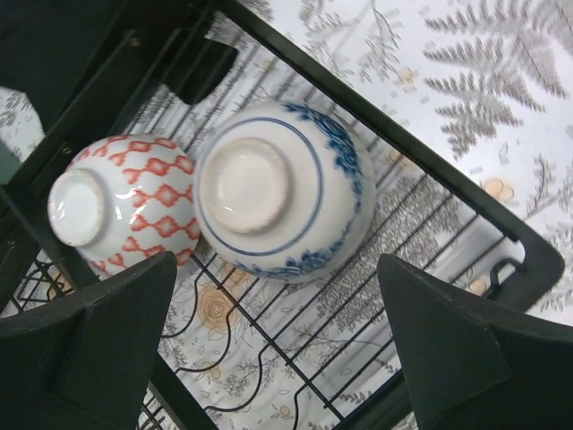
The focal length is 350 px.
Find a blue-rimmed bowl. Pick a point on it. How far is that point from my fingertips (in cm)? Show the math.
Where the fingertips would meet: pixel (276, 260), depth ≈ 14.9 cm
Blue-rimmed bowl: pixel (285, 176), depth ≈ 17.1 cm
Ahead = object depth − fingertip depth = 17.1 − 14.9 = 2.2 cm
Right of the fingertips ≈ 0.4 cm
Down from the fingertips ≈ -3.8 cm
Total distance = √(ahead² + right² + down²) = √(2.2² + 0.4² + (-3.8)²) = 4.4 cm
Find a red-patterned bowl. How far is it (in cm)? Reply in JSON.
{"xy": [120, 205], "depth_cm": 22.0}
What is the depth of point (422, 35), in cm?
22.2
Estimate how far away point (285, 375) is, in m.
0.261
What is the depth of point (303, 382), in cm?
25.6
